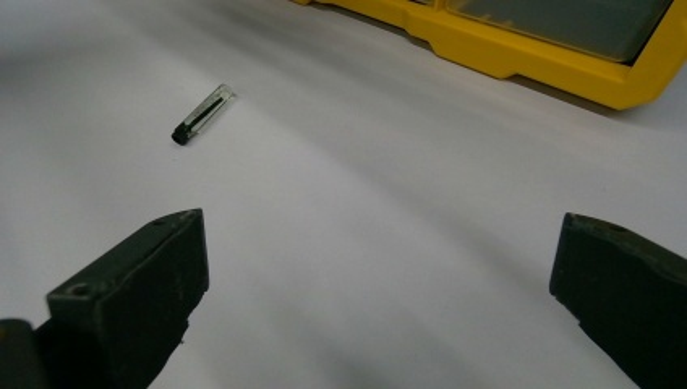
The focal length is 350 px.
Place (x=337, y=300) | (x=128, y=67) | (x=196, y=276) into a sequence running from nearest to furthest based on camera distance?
1. (x=196, y=276)
2. (x=337, y=300)
3. (x=128, y=67)

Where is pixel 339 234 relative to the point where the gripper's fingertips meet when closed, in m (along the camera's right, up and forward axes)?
(-0.010, -0.012, 0.051)

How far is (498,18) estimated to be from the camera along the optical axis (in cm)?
21.5

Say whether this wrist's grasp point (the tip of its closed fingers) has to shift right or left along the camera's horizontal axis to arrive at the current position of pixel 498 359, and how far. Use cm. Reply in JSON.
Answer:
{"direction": "right", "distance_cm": 4.7}

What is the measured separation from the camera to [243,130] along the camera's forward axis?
21.6 centimetres

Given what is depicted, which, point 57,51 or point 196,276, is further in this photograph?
point 57,51

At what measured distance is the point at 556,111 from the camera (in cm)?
20.3

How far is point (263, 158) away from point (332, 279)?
0.086 m

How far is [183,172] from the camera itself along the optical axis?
19.8cm

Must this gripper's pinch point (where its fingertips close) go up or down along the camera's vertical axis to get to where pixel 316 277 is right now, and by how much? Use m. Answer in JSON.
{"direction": "down", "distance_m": 0.029}

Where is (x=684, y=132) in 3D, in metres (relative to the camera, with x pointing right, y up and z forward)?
(0.178, 0.033, 0.183)

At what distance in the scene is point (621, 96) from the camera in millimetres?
182

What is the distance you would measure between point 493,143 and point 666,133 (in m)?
0.089

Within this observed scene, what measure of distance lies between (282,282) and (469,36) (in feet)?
0.615

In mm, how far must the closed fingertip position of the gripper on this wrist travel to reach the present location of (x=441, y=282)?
54

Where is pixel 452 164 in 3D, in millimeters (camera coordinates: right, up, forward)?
(57, 16, 184)

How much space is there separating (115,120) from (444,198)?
0.218 metres

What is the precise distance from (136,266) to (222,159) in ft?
0.475

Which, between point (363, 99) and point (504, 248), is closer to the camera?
point (504, 248)

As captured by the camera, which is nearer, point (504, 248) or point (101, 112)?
point (504, 248)

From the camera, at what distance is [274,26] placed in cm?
29.8

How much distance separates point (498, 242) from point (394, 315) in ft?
0.186

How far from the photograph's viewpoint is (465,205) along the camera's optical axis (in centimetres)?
16.7

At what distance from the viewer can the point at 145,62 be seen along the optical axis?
0.280 metres

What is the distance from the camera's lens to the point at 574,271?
0.259 ft

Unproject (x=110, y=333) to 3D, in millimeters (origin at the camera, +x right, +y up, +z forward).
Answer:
(-38, -23, 58)

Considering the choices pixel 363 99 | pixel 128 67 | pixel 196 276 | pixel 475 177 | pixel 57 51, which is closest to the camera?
pixel 196 276
